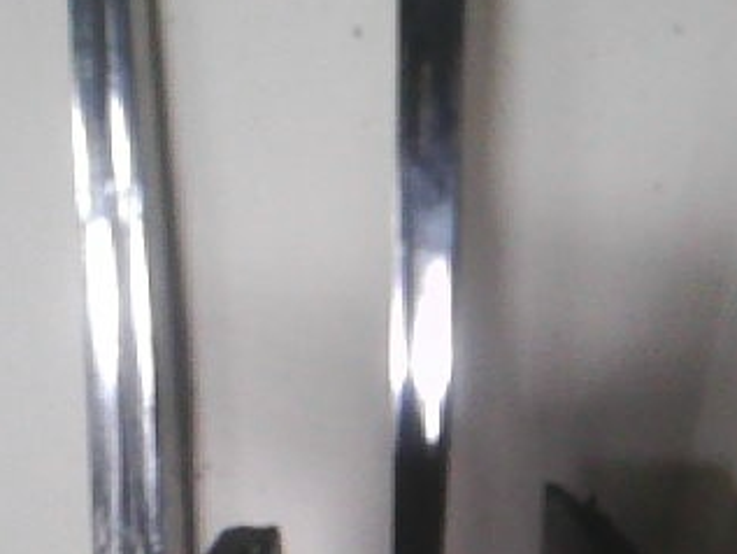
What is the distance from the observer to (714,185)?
0.12 m

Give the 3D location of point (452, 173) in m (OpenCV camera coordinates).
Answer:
(0.009, -0.011, 0.126)

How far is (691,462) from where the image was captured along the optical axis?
123 mm

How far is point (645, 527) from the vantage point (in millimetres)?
127

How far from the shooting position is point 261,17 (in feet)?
0.44

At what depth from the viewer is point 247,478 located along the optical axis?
14.8 centimetres

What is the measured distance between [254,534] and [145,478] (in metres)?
0.05

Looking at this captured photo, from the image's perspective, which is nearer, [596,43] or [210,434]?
[596,43]

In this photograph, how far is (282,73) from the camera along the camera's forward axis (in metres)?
0.13

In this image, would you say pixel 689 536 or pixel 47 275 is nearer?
pixel 689 536

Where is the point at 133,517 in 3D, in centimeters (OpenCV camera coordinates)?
(-3.2, 3.3, 15.6)

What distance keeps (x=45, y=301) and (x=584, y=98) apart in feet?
0.26

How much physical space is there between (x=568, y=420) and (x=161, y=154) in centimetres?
5.9

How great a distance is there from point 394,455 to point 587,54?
0.169 feet

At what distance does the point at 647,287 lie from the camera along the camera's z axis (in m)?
0.12

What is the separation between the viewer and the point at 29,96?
5.88 inches

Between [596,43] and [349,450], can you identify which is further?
[349,450]

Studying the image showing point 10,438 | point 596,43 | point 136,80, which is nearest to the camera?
point 596,43

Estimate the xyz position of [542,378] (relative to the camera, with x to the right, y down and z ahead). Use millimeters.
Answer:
(20, 11, 128)

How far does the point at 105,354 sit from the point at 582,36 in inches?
2.95

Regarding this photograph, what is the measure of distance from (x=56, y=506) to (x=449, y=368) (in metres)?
0.07

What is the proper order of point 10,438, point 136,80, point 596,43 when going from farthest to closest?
point 10,438 → point 136,80 → point 596,43

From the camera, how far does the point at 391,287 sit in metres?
0.13
